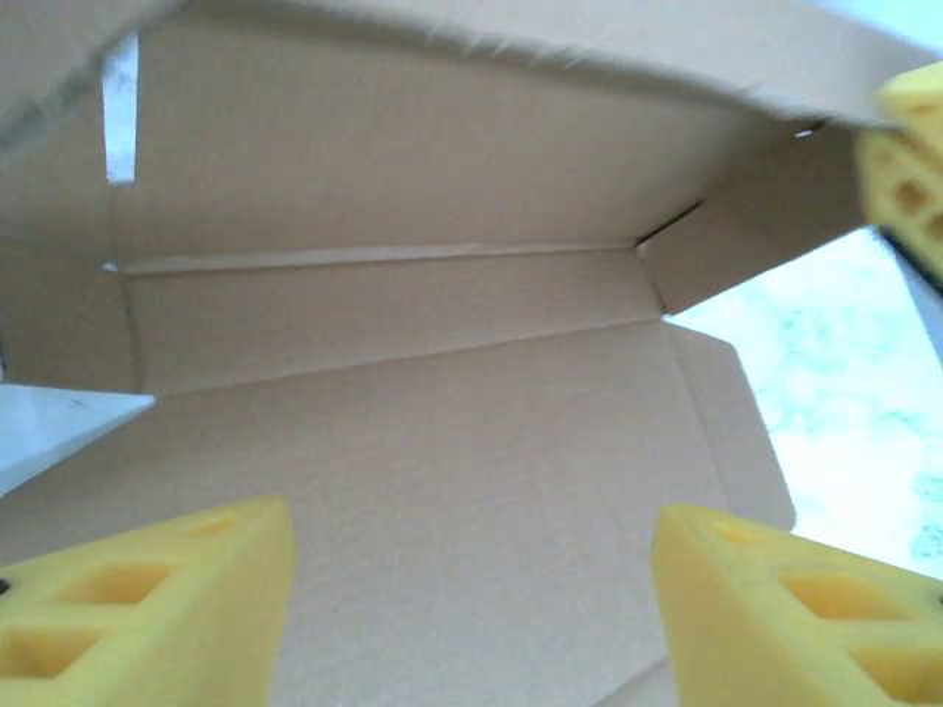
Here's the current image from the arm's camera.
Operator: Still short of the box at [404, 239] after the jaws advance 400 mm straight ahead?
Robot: Nope.
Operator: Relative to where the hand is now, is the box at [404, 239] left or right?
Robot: left
